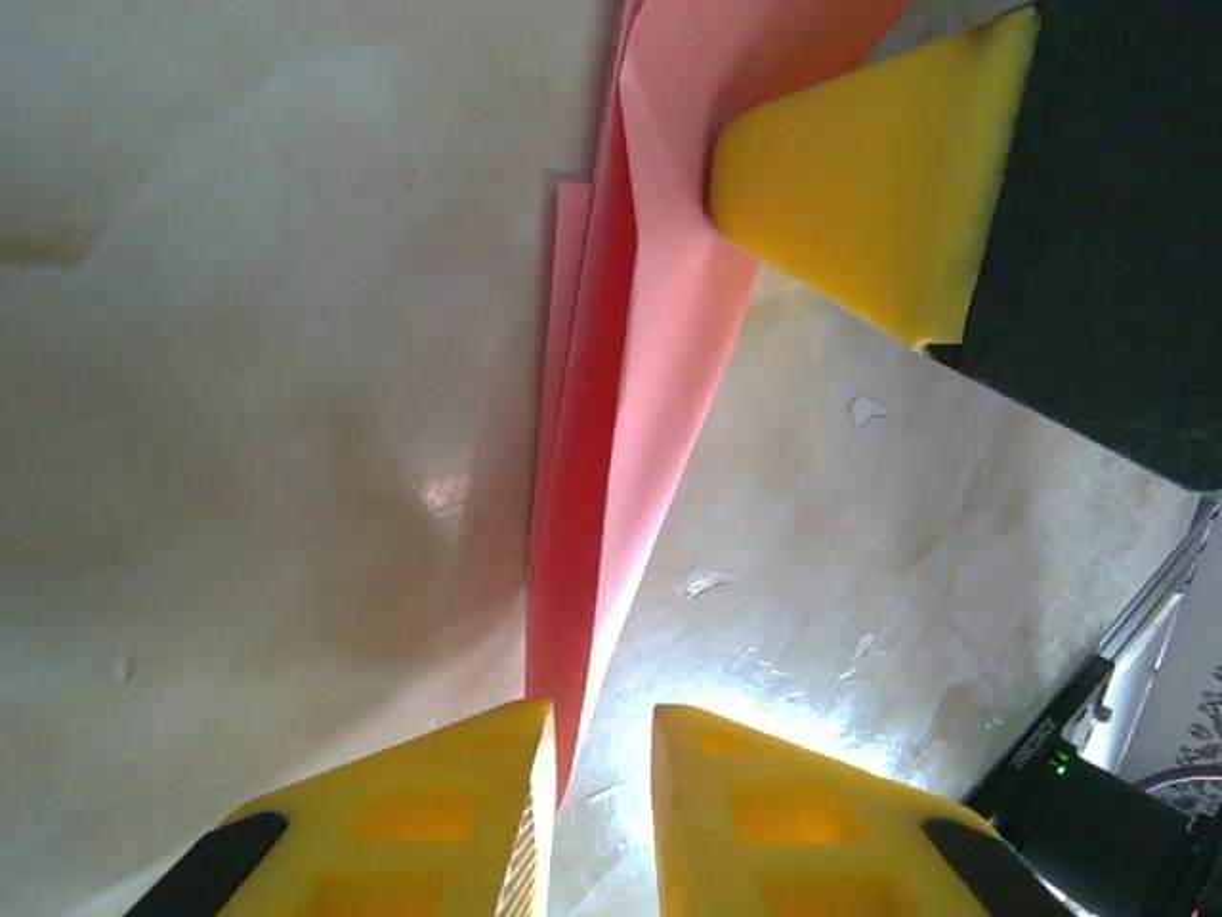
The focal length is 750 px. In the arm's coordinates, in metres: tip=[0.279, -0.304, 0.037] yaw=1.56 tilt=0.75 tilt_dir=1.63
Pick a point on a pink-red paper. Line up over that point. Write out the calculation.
Pink-red paper: at (652, 291)
Where the gripper would land: (509, 663)
Error right in the image ≈ 0.023 m
Error up in the image ≈ 0.049 m
Image right, in the arm's axes = (cos(yaw), sin(yaw)) = (cos(1.56), sin(1.56)) = (0.011, 1.000)
Image up, in the arm's axes = (-sin(yaw), cos(yaw)) = (-1.000, 0.011)
Move = error right * image right + error up * image up = 0.023 * (0.011, 1.000) + 0.049 * (-1.000, 0.011) = (-0.049, 0.024) m
Goal = tip + move = (0.279, -0.304) + (-0.049, 0.024) = (0.230, -0.280) m
Distance to move = sqrt((-0.049)^2 + 0.024^2) = 0.055 m
Already lined up (within 0.02 m)? 0.055 >= 0.02, so no
